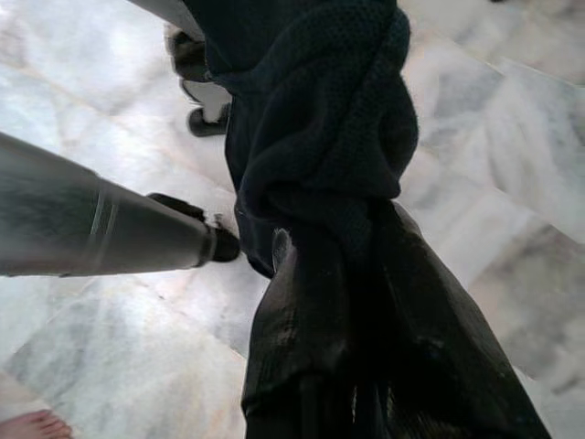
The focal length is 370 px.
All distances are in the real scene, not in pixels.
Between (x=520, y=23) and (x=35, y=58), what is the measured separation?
1119 millimetres

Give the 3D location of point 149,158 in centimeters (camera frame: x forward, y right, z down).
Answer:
(78.5, -30.4, -12.0)

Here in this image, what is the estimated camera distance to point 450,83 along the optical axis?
848 millimetres

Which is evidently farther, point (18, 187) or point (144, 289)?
point (144, 289)

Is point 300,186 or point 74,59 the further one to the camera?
point 74,59

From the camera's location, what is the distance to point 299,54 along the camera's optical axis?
0.068 metres

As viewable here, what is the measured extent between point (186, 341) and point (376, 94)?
75.5 cm

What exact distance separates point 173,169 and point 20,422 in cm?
56.4

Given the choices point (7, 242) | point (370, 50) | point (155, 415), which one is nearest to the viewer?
point (370, 50)

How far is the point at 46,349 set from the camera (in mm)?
727

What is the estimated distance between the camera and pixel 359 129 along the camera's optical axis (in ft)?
0.216

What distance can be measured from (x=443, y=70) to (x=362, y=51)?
0.912 m

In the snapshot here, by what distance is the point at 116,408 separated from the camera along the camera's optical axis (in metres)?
0.718

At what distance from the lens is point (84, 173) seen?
26.3 cm

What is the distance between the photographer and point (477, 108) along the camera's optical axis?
0.843 metres

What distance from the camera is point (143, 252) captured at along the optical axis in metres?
0.311

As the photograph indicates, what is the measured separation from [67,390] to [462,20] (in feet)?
3.863

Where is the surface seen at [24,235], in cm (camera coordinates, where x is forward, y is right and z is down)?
(21.9, -16.0, 1.2)

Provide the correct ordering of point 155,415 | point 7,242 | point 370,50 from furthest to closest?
point 155,415 > point 7,242 > point 370,50

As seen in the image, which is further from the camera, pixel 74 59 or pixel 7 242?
pixel 74 59

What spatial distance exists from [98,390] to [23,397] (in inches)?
5.66

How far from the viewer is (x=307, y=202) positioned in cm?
7.2

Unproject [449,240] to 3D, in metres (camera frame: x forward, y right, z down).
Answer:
(0.800, 0.341, 0.054)
